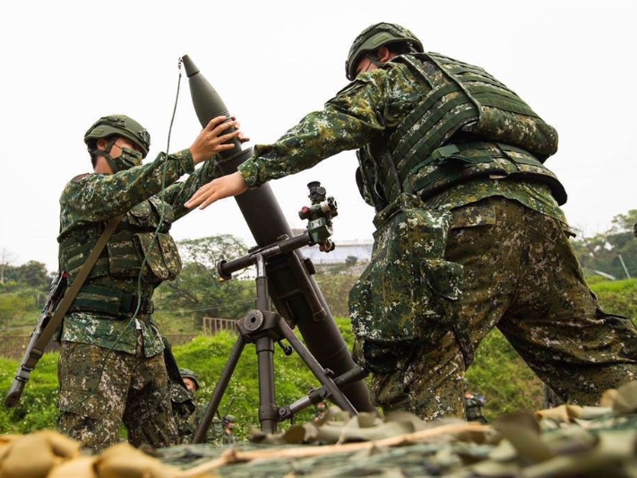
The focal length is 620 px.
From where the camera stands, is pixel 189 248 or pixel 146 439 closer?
pixel 146 439

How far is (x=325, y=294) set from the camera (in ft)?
75.8

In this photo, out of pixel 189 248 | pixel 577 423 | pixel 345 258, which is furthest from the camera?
pixel 345 258

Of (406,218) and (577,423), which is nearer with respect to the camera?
(577,423)

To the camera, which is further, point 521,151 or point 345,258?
point 345,258

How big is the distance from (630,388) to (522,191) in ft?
6.22

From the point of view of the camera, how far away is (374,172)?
3.47 m

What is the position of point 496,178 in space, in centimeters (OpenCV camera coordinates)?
(84, -28, 294)

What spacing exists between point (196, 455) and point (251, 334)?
2.15m

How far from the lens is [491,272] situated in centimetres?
284

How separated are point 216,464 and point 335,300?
21657 millimetres

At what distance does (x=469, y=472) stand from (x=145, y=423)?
3435mm

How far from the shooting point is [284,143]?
293 centimetres

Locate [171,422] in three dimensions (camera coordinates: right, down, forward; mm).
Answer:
(-937, 1171, 3945)

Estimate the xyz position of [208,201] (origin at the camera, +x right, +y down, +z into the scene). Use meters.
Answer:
(-0.54, -0.18, 3.03)

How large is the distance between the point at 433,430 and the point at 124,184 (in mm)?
2911

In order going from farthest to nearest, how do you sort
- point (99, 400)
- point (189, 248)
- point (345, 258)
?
point (345, 258) → point (189, 248) → point (99, 400)

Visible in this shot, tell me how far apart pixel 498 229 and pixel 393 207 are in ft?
1.58

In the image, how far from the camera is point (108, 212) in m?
3.71

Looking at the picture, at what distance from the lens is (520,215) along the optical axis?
2906mm

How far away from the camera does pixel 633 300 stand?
14.5 meters

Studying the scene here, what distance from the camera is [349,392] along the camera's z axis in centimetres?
438

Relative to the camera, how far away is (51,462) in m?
0.99
